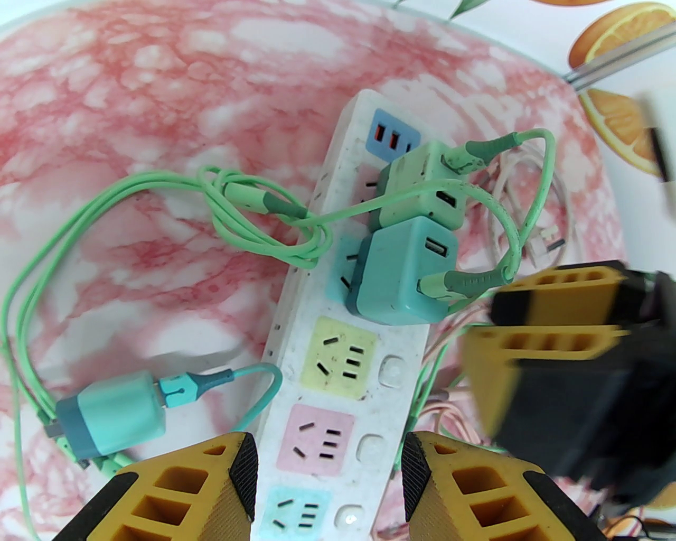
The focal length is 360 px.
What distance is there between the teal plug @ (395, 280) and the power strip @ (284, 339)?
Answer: Straight line: 5.6 centimeters.
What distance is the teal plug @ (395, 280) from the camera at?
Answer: It's about 13.6 centimeters away.
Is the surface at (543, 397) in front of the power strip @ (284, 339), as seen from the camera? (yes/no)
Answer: yes
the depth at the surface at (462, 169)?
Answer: The surface at (462, 169) sits about 14.4 centimeters away.
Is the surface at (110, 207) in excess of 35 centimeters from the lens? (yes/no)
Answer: no
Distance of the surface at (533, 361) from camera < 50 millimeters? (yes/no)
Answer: no
